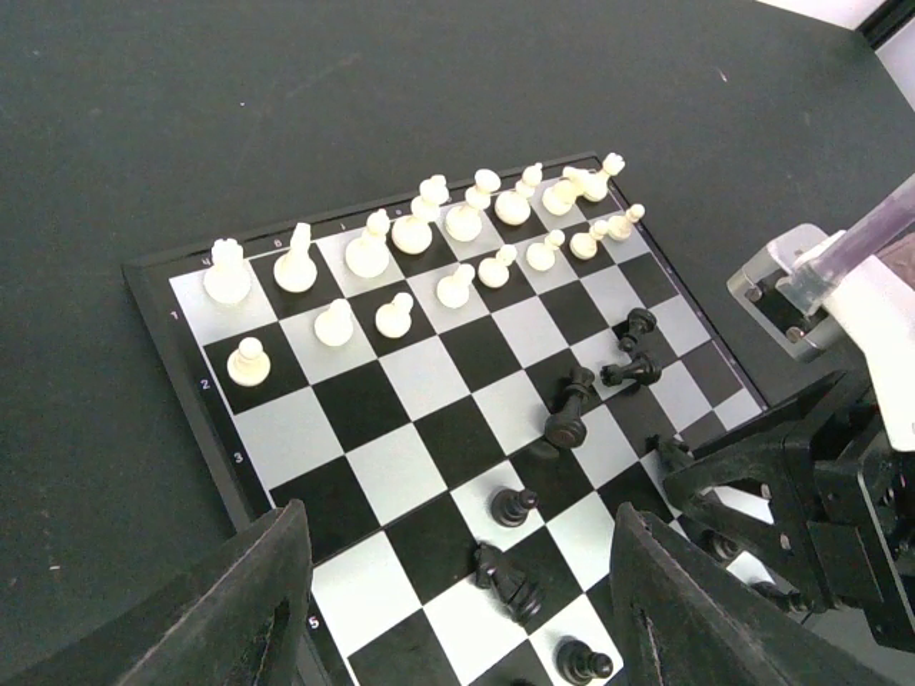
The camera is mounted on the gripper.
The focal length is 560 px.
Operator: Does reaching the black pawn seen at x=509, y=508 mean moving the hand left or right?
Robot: Right
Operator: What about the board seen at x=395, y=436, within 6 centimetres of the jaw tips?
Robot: No
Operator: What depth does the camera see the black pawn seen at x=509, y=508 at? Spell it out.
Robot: Twenty-three centimetres
